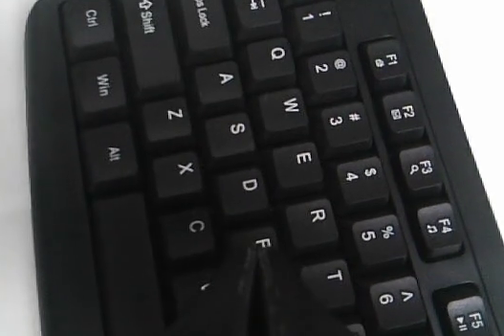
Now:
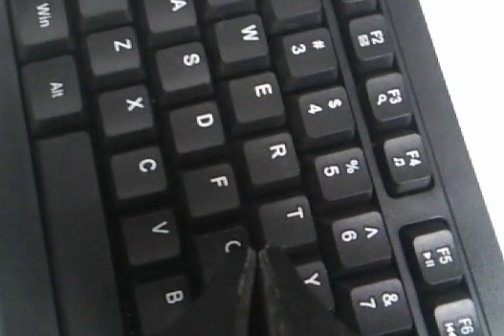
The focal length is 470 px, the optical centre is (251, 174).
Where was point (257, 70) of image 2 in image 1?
[298, 139]
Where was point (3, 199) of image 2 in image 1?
[59, 255]
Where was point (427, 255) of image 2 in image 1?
[460, 319]
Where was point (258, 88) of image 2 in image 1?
[300, 156]
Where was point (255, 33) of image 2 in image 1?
[297, 106]
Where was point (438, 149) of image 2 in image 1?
[467, 217]
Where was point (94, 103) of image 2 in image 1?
[148, 166]
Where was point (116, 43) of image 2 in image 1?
[169, 112]
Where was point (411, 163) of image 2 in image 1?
[443, 230]
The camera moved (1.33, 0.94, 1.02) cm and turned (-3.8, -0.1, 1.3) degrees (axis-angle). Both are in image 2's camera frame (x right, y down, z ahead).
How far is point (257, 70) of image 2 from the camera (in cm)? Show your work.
In image 1: (298, 139)
Lens distortion: small
Without the rotation = (298, 139) rotated by (3.8, 0.1, -1.3) degrees = (298, 106)
Parallax in x = 298 - 257 = 41 px
Pixels from centre = 298 - 251 = 47 px
Depth = (focal length * move right - pixels from centre * move ahead) / parallax = (470 * 1.33 - 47 * 1.02) / 41 = (625.1 - 47.94) / 41 = 577.16 / 41 = 14.1 cm
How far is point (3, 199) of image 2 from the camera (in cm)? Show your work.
In image 1: (59, 255)
Lens distortion: small
Without the rotation = (59, 255) rotated by (3.8, 0.1, -1.3) degrees = (63, 227)
Parallax in x = 63 - 3 = 60 px
Pixels from centre = 63 - 251 = -188 px
Depth = (focal length * move right - pixels from centre * move ahead) / parallax = (470 * 1.33 - (-188) * 1.02) / 60 = (625.1 - (-191.76)) / 60 = 816.86 / 60 = 13.6 cm
